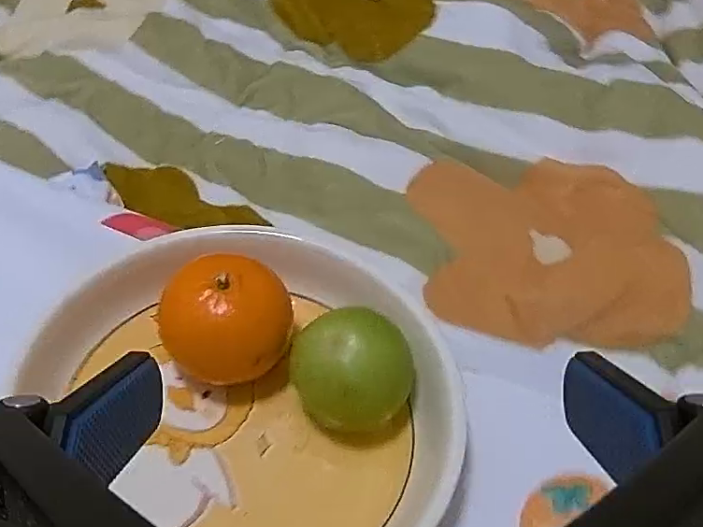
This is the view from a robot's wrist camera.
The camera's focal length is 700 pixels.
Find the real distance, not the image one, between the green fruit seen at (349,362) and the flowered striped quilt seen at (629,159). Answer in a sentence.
They're about 20.2 inches apart.
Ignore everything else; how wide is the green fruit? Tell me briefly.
Somewhere near 2.0 inches.
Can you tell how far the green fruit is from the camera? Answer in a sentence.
That's 11.0 inches.
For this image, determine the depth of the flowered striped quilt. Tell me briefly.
Approximately 27.2 inches.
